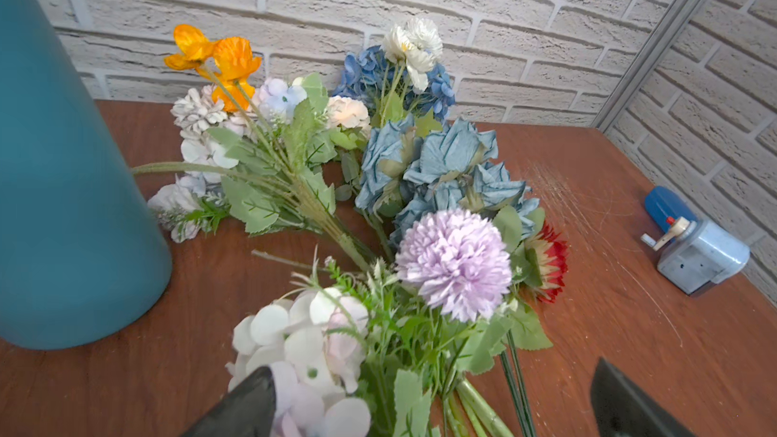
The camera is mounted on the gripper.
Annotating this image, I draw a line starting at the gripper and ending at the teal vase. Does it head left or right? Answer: left
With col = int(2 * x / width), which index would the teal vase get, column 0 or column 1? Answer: column 0
